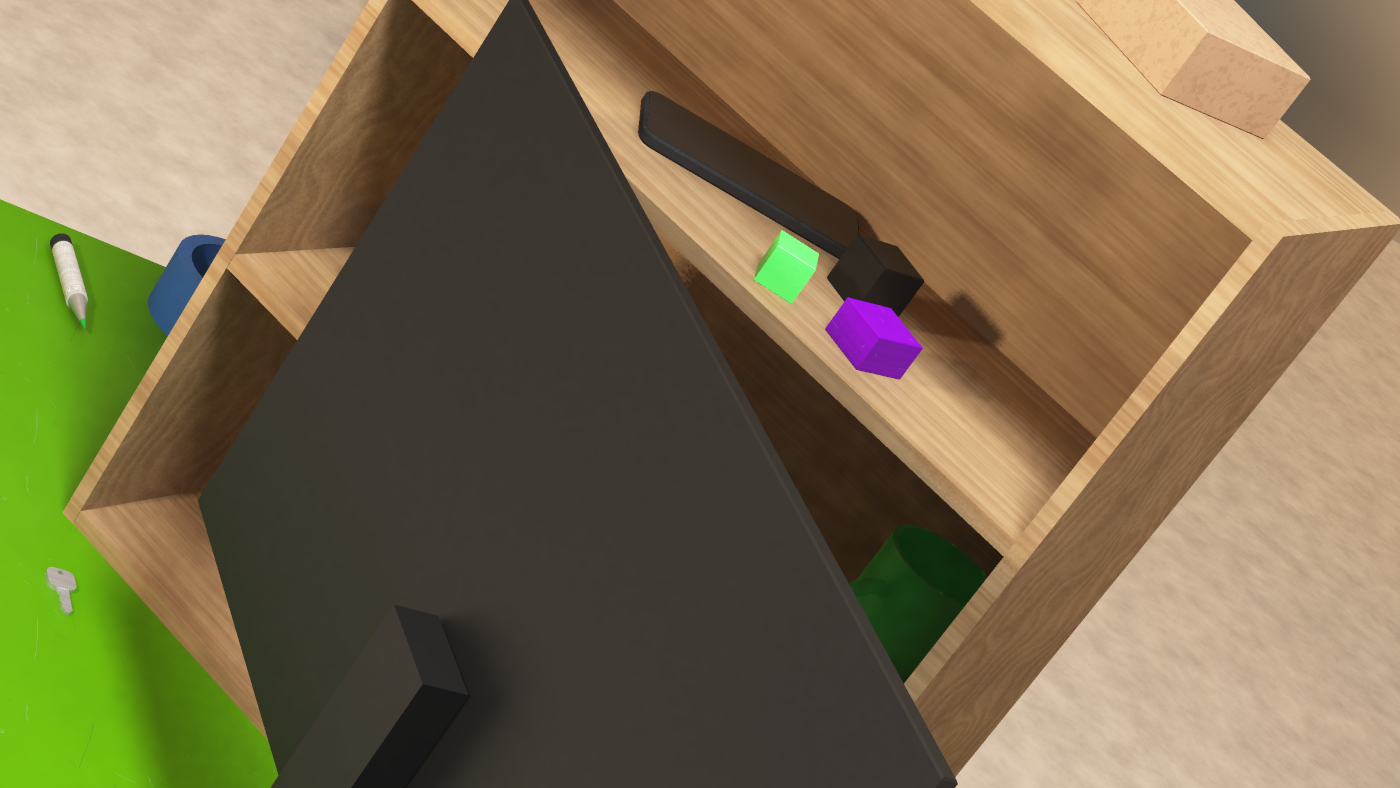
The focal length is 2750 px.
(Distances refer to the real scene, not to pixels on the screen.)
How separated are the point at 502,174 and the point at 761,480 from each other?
30.8 cm

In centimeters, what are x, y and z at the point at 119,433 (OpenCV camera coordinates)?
(-35.5, 2.4, 168.1)

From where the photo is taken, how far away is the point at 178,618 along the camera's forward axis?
167.1 centimetres

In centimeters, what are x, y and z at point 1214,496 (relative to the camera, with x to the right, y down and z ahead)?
(92.1, 18.3, 491.6)

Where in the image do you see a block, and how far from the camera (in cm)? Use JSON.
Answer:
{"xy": [786, 267], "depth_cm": 146.0}

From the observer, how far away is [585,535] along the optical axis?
1.22 metres

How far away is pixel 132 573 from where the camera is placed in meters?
1.69

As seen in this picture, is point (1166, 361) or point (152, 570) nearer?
point (1166, 361)

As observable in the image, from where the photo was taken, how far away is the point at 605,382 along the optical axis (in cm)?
124.4

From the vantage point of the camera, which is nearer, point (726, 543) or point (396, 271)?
point (726, 543)

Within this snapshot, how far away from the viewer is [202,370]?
169.1 cm

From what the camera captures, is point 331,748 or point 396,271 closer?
point 331,748

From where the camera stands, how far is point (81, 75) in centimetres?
370.7

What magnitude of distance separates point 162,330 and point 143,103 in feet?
6.10

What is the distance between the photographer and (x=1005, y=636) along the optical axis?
146.6 centimetres

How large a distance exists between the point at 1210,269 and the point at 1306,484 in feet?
12.62

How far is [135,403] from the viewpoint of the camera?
1672 millimetres

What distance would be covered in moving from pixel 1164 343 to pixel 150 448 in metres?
0.63

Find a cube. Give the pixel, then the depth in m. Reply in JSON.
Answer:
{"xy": [875, 274], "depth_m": 1.501}
